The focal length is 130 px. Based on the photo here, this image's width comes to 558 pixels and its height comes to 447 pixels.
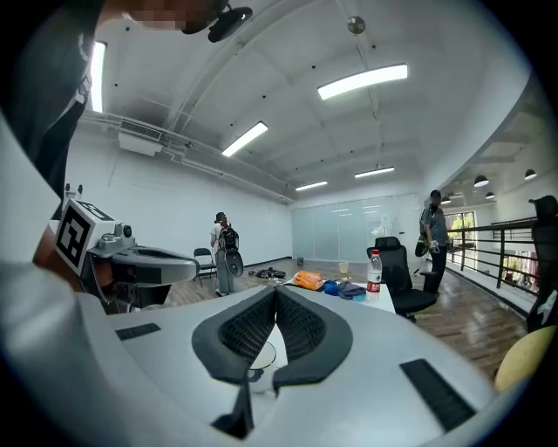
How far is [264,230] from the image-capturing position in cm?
513.3

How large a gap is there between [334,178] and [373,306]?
577.5 cm

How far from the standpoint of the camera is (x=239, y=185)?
4.401 m

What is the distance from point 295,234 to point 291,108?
492.8cm

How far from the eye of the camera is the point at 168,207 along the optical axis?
8.998 feet

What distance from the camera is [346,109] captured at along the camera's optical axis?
88.51 inches

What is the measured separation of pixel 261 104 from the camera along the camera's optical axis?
2224 millimetres

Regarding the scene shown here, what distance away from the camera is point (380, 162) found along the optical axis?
3.906 metres

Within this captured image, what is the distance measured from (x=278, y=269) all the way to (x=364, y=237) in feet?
10.912

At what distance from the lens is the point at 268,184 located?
198.18 inches

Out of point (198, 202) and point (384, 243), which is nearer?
point (384, 243)

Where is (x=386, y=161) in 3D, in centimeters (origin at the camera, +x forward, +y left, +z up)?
(375.0, -402.3, 217.5)

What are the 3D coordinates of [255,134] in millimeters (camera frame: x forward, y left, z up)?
(2095, 371, 1565)

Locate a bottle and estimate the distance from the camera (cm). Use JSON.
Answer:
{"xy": [374, 268], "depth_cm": 50.2}

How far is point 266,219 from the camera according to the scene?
206.98 inches

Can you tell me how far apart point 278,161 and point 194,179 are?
9.462ft

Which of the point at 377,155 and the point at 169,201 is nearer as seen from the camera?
the point at 169,201

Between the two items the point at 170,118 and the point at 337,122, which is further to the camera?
the point at 337,122

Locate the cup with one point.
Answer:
[261,357]
